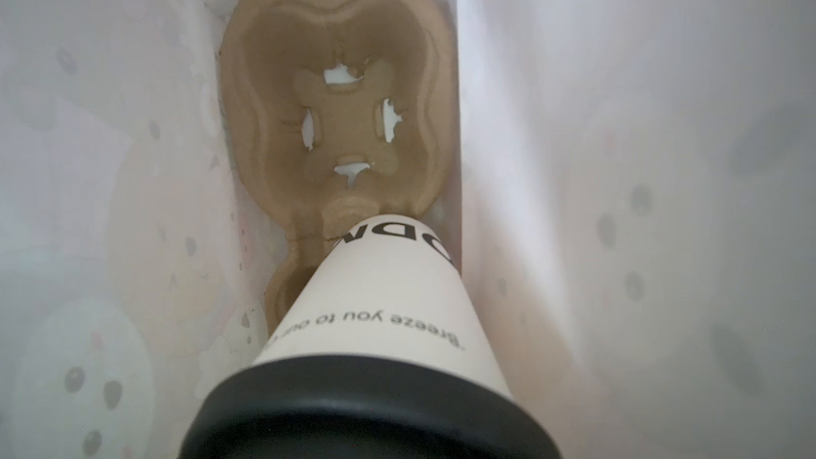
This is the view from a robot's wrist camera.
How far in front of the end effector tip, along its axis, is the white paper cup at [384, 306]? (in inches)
0.3

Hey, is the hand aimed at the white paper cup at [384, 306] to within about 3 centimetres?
No

